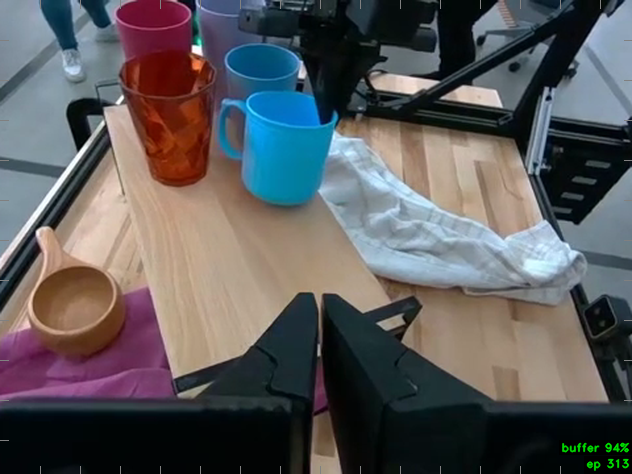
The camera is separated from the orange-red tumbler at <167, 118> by 38 cm.
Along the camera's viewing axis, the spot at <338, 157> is 64 cm out.
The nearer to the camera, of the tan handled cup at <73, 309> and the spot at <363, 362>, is the spot at <363, 362>.
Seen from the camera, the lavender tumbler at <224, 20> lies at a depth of 44 cm.
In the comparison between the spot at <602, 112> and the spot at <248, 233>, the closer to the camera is the spot at <248, 233>.
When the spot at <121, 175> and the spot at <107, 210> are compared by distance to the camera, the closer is the spot at <121, 175>.
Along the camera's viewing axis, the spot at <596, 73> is 297 cm out.
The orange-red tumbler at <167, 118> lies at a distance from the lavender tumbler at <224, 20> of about 14 cm.
